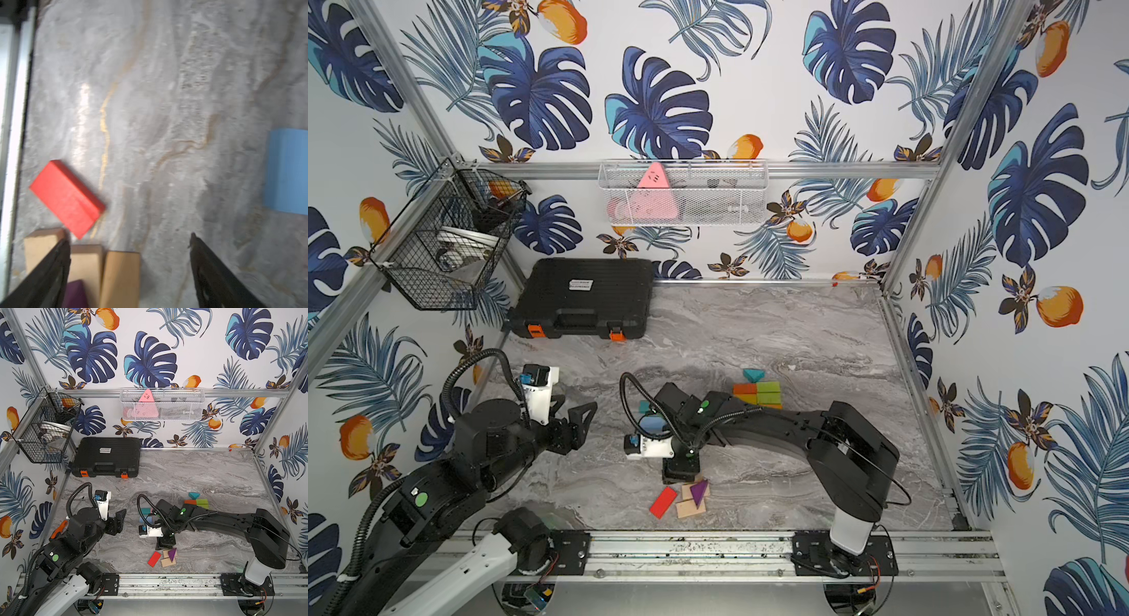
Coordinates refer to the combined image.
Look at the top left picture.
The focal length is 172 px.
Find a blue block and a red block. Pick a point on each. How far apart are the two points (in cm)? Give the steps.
Blue block: at (291, 170), depth ≈ 13.2 cm
Red block: at (67, 197), depth ≈ 14.0 cm
Offset across the image ≈ 17.7 cm
Depth offset = 14.0 − 13.2 = 0.8 cm
Total distance = √(offset across the image² + depth offset²) = √(17.7² + 0.8²) = 17.7 cm
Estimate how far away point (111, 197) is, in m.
0.152
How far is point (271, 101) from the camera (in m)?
0.147
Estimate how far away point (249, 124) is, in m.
0.148
